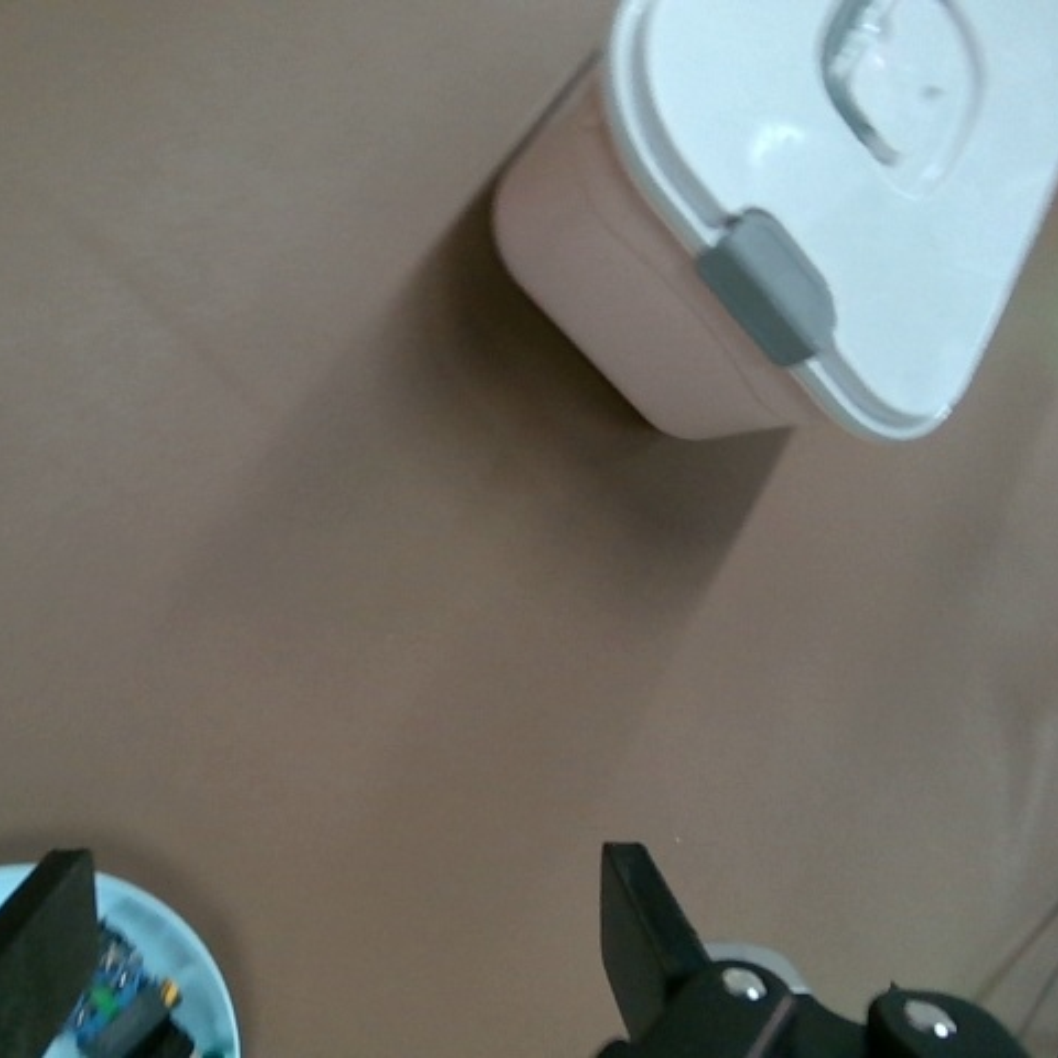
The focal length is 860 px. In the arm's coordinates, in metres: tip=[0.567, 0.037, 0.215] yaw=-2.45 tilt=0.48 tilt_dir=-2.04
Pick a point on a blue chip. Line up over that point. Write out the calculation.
Blue chip: pixel (115, 1006)
Where the gripper would land: (159, 733)
Error right in the picture ≈ -0.021 m
Error up in the picture ≈ -0.096 m
Picture right, in the arm's axes = (cos(yaw), sin(yaw)) = (cos(-2.45), sin(-2.45)) = (-0.770, -0.638)
Picture up, in the arm's axes = (-sin(yaw), cos(yaw)) = (0.638, -0.770)
Move = error right × picture right + error up × picture up = -0.021 × (-0.770, -0.638) + (-0.096) × (0.638, -0.770) = (-0.045, 0.087) m
Goal = tip + move = (0.567, 0.037) + (-0.045, 0.087) = (0.522, 0.124) m
Length of the move = √((-0.045)² + 0.087²) = 0.098 m
Lined up before the move (within 0.02 m)? 0.098 ≥ 0.02, so no
